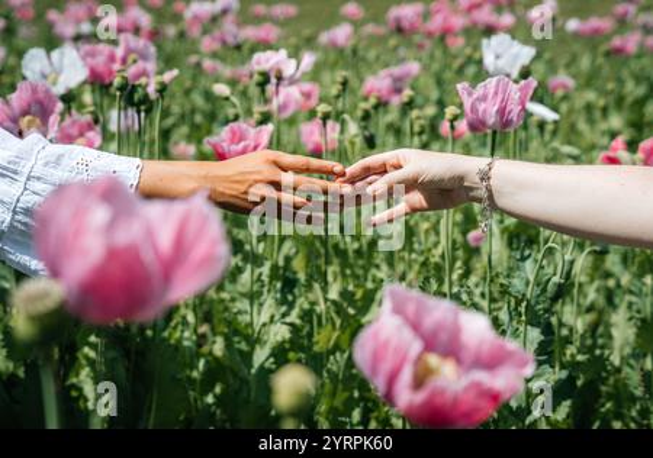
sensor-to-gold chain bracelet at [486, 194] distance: 54.6 inches
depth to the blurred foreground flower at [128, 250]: 32.4 inches
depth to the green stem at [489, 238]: 58.6 inches
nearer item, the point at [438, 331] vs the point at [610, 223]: The point at [438, 331]
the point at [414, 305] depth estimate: 35.2 inches
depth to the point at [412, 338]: 34.5 inches
